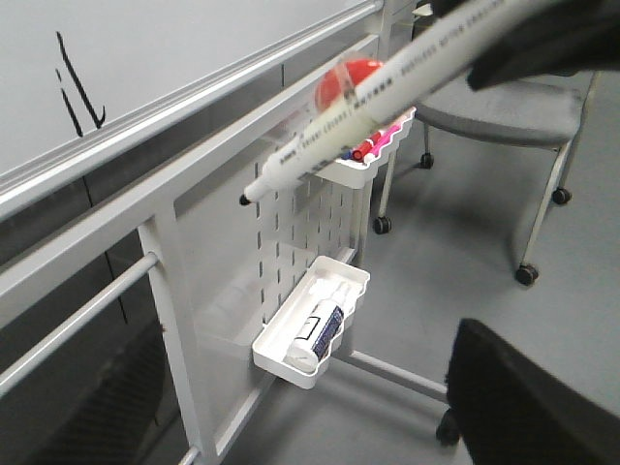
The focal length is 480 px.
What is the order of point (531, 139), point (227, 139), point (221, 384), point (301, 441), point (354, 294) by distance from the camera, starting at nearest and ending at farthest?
1. point (227, 139)
2. point (221, 384)
3. point (354, 294)
4. point (301, 441)
5. point (531, 139)

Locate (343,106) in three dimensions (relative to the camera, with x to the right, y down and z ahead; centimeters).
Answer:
(1.0, -3.2, 14.2)

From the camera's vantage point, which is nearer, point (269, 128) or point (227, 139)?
point (227, 139)

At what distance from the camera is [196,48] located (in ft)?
1.094

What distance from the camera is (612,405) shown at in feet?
3.596

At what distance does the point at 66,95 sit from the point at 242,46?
0.549ft

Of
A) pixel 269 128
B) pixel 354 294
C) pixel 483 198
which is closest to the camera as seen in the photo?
pixel 269 128

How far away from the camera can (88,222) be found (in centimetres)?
28.8

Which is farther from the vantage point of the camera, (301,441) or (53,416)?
(301,441)

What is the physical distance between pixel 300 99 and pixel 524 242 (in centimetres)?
131.2

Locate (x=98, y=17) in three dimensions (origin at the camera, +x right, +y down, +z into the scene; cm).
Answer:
(-11.2, -10.4, 25.6)

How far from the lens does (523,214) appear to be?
5.610 feet

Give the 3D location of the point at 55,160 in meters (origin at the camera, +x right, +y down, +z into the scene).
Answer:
(-0.134, -0.028, 0.254)

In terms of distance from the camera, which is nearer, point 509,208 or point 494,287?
point 494,287

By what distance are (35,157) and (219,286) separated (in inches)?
9.72

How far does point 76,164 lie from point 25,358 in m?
0.114

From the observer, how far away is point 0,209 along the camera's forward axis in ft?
0.754

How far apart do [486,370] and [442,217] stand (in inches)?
64.73

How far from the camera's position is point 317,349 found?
56.6cm

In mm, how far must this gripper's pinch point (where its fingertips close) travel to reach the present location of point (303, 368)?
478

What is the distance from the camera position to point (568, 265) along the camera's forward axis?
1494mm

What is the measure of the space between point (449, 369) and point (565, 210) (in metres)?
1.860

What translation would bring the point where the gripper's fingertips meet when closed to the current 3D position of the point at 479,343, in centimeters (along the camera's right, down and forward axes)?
(3.5, -0.6, -1.6)

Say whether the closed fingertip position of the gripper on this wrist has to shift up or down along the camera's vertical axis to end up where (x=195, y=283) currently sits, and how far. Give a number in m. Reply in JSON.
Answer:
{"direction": "down", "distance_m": 0.028}

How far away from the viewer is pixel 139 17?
0.922ft

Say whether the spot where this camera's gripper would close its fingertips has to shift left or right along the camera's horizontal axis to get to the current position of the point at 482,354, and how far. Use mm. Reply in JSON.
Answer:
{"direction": "right", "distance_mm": 35}

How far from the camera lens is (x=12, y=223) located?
243 mm
